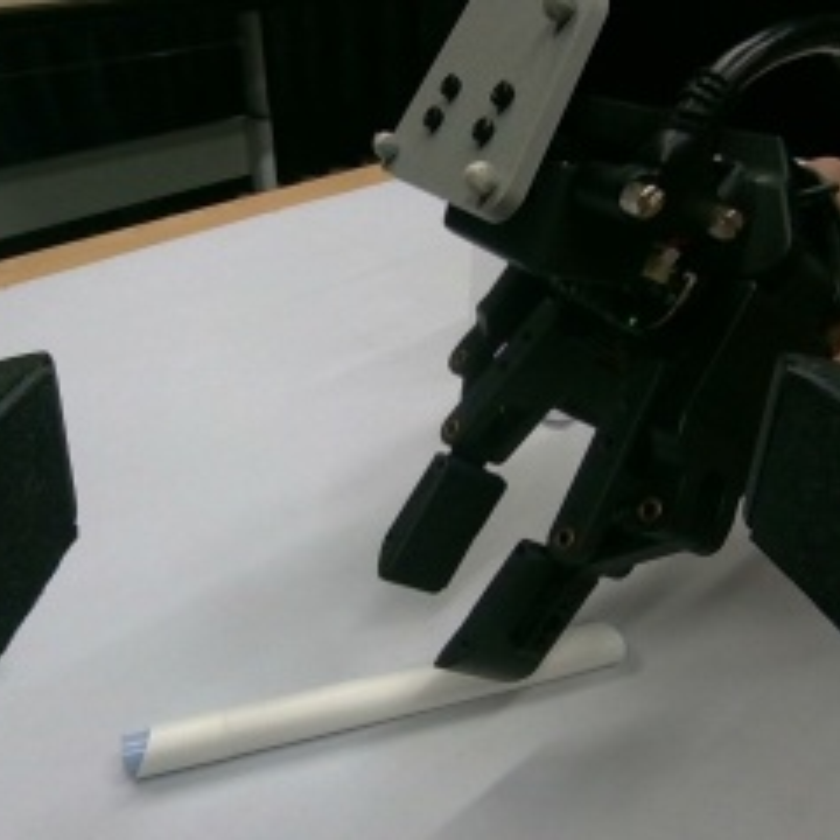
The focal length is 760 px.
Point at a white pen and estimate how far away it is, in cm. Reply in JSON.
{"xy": [215, 736], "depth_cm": 20.8}
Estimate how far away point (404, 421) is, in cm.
34.6
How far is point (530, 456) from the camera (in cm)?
32.1
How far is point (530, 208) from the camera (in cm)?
15.2
